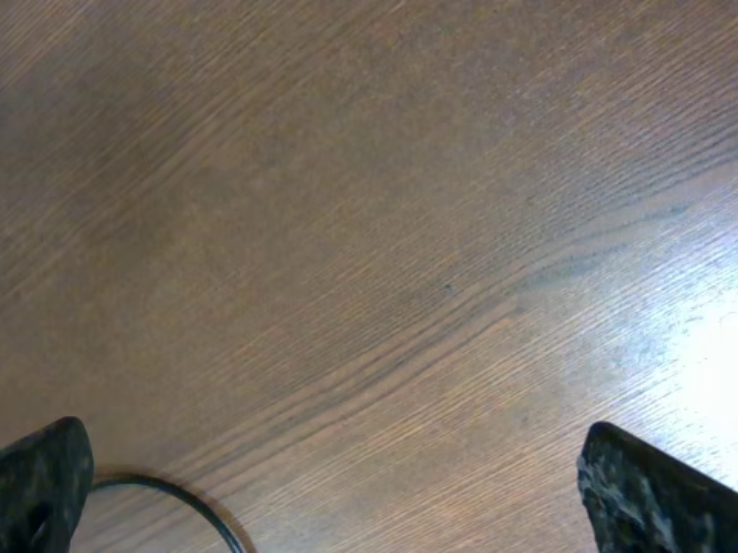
The z-distance from the camera to the point at (332,298) is 28.6 cm.
The z-distance from the camera to the point at (97,77) is 27.4 cm.
The z-distance from the camera to the point at (274,332) is 29.2 cm.
The z-distance from the camera to the point at (312,160) is 27.5 cm.
The z-distance from the camera to the point at (548,105) is 26.3 cm.
The z-distance from the camera to the point at (466,172) is 27.1 cm.
In camera coordinates, the point at (297,175) has a depth of 27.6 cm.
